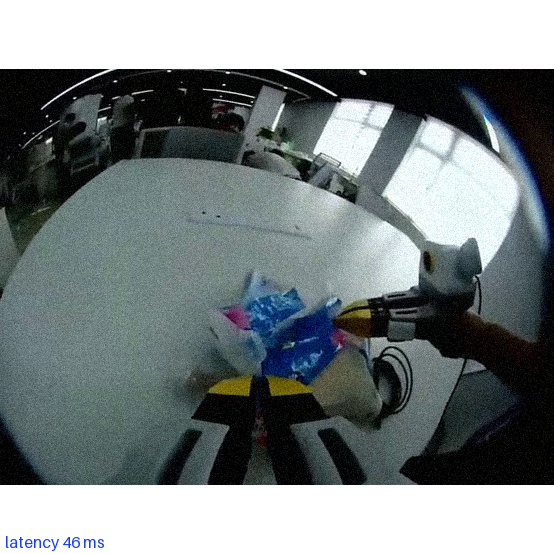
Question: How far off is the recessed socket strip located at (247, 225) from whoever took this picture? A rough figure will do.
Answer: 36 centimetres.

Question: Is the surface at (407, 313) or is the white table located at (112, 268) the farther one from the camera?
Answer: The white table located at (112, 268).

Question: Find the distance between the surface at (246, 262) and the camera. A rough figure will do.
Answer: 29 centimetres.

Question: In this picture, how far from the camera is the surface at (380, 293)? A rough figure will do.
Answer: 35 centimetres.

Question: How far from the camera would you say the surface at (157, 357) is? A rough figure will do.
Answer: 16 centimetres.

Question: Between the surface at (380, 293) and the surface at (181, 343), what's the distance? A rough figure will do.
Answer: 38 centimetres.

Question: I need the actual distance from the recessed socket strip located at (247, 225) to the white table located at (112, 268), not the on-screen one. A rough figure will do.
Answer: 27 centimetres.

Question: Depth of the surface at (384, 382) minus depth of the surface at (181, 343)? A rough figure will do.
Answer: 3 centimetres.

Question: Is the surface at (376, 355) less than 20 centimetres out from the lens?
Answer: Nope.

